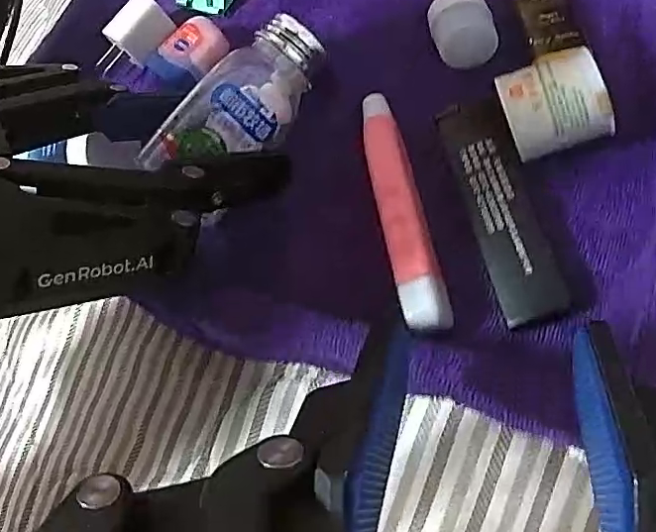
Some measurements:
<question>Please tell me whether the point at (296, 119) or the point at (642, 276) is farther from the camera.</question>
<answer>point at (296, 119)</answer>
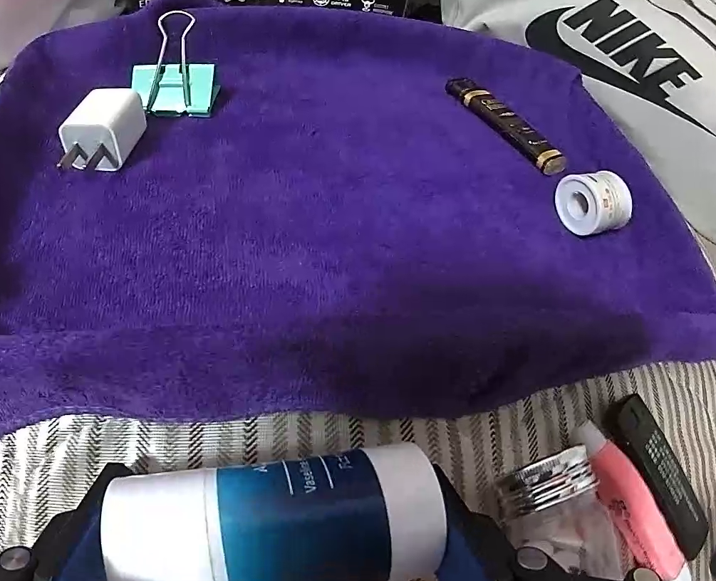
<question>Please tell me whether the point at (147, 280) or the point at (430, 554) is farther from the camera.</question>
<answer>point at (147, 280)</answer>
